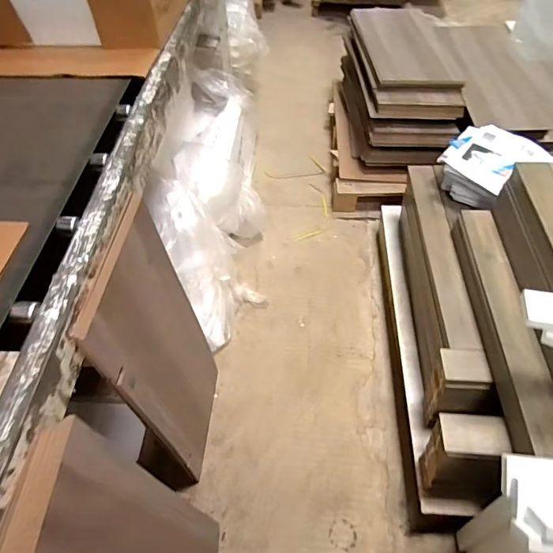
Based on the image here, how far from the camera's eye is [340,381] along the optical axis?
1.60 m

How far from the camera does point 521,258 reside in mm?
1226

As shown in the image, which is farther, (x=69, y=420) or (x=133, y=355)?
(x=133, y=355)

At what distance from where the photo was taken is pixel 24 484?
0.59 metres

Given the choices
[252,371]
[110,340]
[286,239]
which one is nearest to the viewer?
[110,340]

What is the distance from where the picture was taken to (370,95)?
6.760 ft

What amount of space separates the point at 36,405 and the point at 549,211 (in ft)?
3.96

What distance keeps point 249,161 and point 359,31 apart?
0.89m

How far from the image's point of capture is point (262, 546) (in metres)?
1.27

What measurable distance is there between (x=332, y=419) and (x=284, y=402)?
0.566 ft

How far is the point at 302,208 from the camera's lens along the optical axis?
7.625 ft

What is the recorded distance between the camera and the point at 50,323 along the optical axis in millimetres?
716

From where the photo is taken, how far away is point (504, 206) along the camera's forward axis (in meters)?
1.33

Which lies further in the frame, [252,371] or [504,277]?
[252,371]

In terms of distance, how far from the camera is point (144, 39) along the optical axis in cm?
136.3

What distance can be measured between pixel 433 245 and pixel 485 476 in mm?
704

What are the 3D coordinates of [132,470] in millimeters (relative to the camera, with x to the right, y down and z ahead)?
(-268, 361, 831)

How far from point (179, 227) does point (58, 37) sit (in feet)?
2.27

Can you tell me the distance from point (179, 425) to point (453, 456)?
70.7 cm

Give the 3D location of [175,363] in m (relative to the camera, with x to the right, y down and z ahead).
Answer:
(-0.276, 0.237, 1.222)

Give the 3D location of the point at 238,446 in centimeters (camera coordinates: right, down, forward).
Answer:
(-12.4, 55.2, 144.6)

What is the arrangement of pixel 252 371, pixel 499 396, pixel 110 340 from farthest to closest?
1. pixel 252 371
2. pixel 499 396
3. pixel 110 340

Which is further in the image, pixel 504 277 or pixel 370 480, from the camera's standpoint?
pixel 370 480
